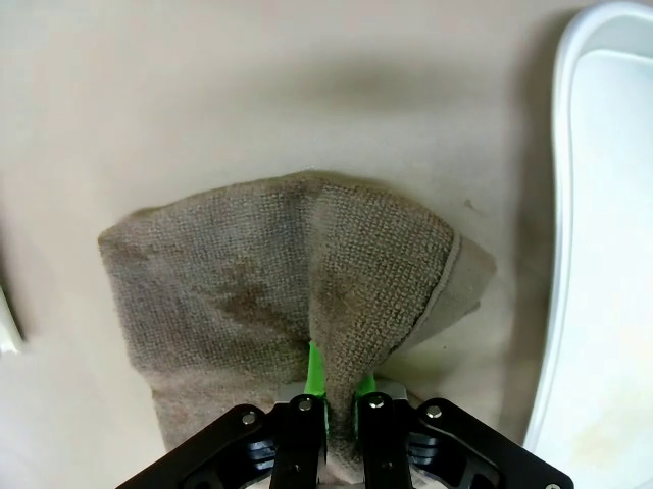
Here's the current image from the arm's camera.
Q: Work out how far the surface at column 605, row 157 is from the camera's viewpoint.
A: 12.1 centimetres
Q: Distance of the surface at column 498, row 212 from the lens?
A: 13.6 centimetres
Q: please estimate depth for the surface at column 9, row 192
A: 15.2 centimetres
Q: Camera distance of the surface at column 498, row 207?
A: 13.6 centimetres
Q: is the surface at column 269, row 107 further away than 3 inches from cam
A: yep
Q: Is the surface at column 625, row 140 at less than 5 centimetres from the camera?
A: nope
